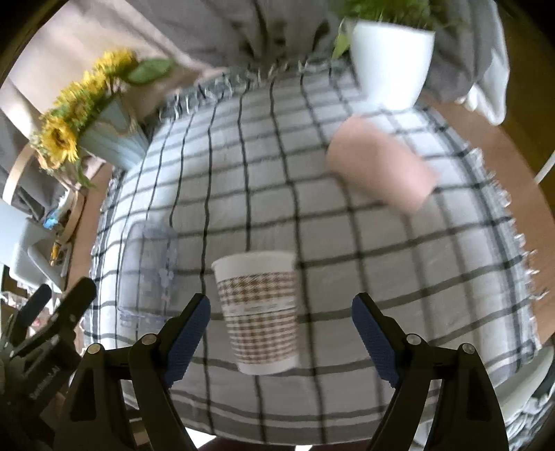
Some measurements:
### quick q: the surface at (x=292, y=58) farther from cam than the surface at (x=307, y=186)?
Yes.

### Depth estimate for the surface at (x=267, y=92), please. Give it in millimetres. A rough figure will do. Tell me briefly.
Roughly 358mm from the viewpoint.

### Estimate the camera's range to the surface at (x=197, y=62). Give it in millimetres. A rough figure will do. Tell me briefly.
About 352mm from the camera.

